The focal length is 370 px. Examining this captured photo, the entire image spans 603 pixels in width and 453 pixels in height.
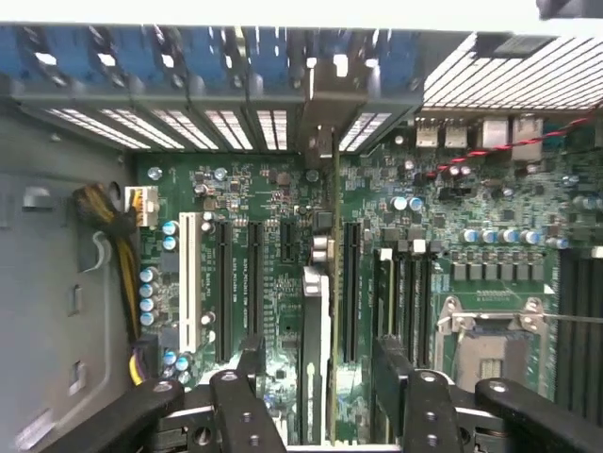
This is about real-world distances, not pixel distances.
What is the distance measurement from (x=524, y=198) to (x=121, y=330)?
27.3 centimetres

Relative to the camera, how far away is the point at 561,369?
0.248 meters

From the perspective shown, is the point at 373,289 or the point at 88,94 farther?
the point at 373,289

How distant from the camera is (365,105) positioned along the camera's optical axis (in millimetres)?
134

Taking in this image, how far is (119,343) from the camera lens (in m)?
0.225

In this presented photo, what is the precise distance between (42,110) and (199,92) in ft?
0.210

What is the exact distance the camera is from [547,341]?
24.7 cm

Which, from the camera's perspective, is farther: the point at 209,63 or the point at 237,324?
the point at 237,324

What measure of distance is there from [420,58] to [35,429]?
207 mm

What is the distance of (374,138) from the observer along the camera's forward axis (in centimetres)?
19.0

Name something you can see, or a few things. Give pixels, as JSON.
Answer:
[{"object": "gpu", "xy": [331, 283]}]

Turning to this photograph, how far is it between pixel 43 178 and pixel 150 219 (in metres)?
0.069

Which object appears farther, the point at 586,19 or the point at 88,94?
the point at 88,94

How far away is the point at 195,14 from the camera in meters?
0.087

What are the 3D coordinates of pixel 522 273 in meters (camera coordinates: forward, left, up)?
(0.240, -0.145, -0.027)

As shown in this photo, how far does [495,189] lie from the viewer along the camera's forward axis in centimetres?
24.2

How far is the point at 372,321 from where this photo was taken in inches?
9.56

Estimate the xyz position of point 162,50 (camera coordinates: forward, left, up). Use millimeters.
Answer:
(121, 46, 60)
